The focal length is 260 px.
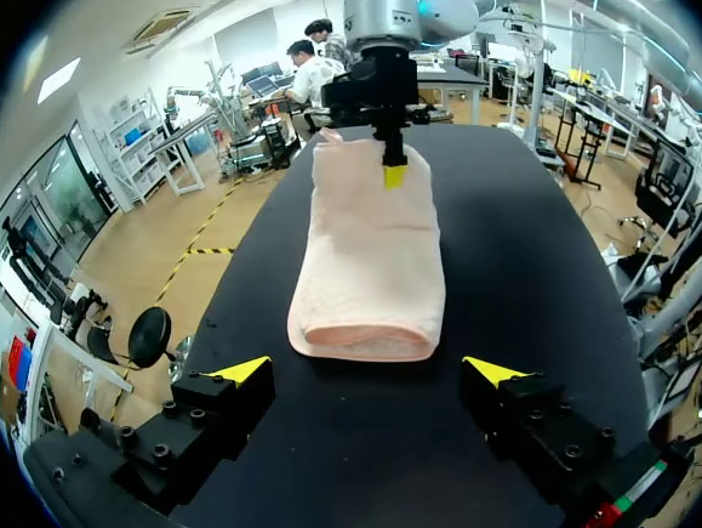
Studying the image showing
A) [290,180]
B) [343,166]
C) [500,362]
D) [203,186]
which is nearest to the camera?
[500,362]

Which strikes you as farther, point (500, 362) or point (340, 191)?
point (340, 191)

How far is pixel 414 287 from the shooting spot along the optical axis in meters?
0.297

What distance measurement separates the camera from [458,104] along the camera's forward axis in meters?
2.965

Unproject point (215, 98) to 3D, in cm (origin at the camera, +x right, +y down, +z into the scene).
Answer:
(-135.7, -161.2, 188.0)

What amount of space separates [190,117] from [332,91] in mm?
3564

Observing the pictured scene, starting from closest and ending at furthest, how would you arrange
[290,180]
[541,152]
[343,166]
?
[343,166]
[290,180]
[541,152]

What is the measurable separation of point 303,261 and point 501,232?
1.085 ft

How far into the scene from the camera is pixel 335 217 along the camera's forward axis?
0.373 meters

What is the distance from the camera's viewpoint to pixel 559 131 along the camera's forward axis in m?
1.686

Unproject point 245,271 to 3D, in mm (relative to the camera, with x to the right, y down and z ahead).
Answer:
(-183, 13, 420)

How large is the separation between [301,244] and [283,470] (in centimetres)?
34.6

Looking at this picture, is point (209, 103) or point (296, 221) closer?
point (296, 221)

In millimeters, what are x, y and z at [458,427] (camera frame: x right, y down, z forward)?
(111, 172, 212)

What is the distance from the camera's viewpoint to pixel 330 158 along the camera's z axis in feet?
1.083

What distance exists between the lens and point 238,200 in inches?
80.83

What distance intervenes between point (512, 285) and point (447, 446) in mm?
230

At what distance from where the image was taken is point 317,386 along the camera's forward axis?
0.273 m

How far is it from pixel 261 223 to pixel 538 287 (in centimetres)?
51.1

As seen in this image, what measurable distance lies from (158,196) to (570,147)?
5.268m

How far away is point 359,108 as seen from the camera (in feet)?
0.851

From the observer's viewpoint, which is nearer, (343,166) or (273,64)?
(343,166)

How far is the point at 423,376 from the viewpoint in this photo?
0.851ft
